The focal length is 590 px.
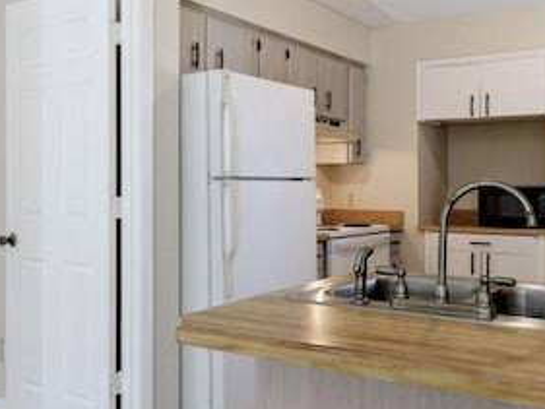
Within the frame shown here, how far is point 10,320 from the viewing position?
3.13 meters

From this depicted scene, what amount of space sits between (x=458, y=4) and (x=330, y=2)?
0.87 metres

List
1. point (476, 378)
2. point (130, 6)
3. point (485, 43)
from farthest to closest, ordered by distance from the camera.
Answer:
point (485, 43)
point (130, 6)
point (476, 378)

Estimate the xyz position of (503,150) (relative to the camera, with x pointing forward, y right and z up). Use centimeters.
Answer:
(427, 175, 41)

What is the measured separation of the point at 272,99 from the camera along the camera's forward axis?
2929 millimetres

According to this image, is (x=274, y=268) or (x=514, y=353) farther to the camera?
(x=274, y=268)

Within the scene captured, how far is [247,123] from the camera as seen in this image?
2798 mm

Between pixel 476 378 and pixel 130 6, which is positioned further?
pixel 130 6

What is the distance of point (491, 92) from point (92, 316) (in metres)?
2.79

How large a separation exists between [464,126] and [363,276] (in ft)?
10.8

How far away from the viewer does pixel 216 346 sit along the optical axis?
1.26 m

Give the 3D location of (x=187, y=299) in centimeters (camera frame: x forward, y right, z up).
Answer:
(282, -36, -43)

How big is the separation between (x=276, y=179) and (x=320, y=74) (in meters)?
1.24

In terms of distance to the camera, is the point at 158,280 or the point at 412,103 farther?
the point at 412,103

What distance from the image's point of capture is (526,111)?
3701 mm

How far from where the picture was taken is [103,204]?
8.76ft

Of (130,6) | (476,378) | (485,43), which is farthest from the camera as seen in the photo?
(485,43)

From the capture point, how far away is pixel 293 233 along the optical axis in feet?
10.0

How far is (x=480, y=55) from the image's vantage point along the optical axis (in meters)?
3.90

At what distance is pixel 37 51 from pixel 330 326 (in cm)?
229

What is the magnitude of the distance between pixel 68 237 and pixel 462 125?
297cm

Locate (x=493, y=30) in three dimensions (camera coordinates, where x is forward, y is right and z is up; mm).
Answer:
(3839, 1511, 1197)

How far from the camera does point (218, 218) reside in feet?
8.91
